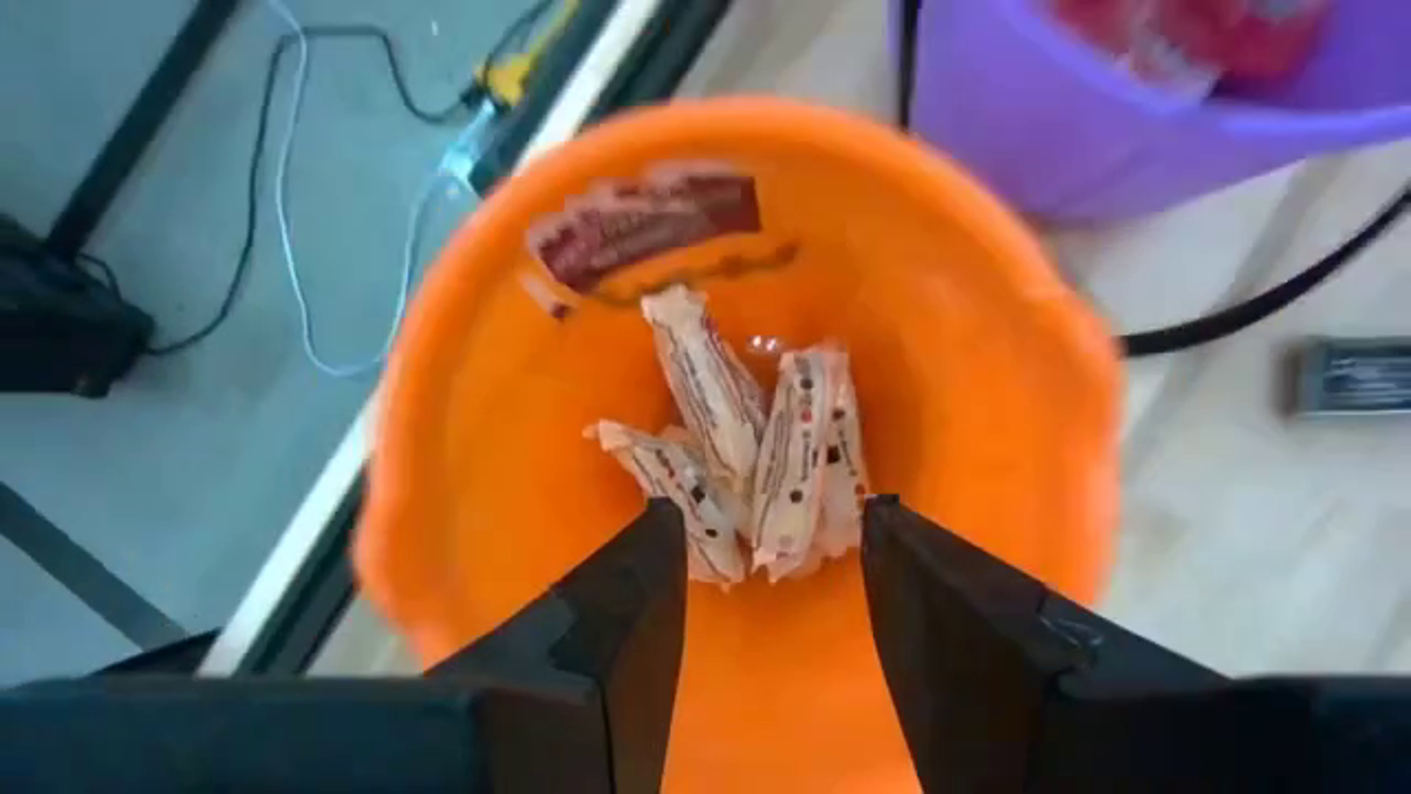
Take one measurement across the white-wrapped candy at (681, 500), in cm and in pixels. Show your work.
Physical size ~ 7.0 cm
Edges: (629, 428), (739, 580)
Size in pixels = sqrt((739 - 629)**2 + (580 - 428)**2) = 188 px
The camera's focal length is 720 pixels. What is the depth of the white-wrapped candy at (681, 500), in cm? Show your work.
Depth = focal length * physical size / size in pixels = 720 * 7.0 / 188 = 26.8 cm
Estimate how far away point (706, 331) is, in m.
0.25
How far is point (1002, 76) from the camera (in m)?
0.18
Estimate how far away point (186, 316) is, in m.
1.25
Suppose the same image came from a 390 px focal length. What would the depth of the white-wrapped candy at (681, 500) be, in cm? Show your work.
Depth = focal length * physical size / size in pixels = 390 * 7.0 / 188 = 14.5 cm
